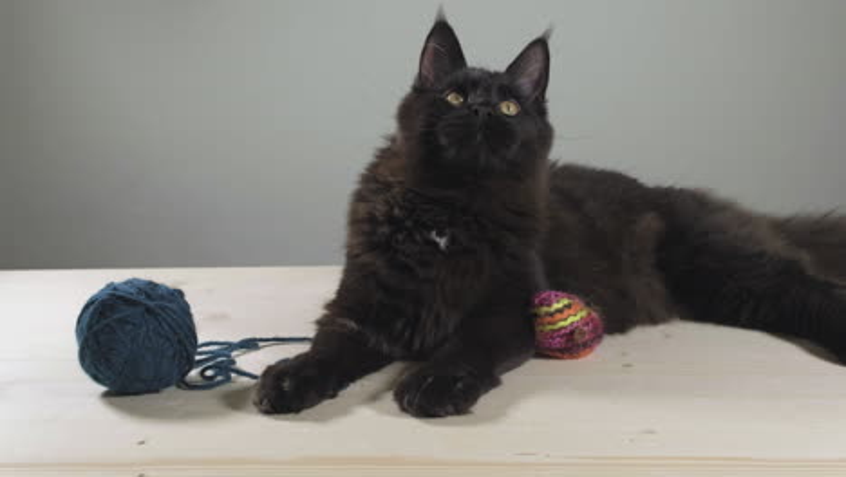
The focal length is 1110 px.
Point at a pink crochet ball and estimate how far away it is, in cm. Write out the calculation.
Location: (564, 326)
Opposite edges: (534, 299), (593, 349)
Apparent span = sqrt((593 - 534)**2 + (349 - 299)**2) = 77 px
Actual span ~ 5.8 cm
Depth = focal length * actual span / apparent span = 1110 * 5.8 / 77 = 83.6 cm
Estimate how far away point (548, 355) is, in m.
0.85
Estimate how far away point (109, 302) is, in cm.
72.9
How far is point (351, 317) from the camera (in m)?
0.83
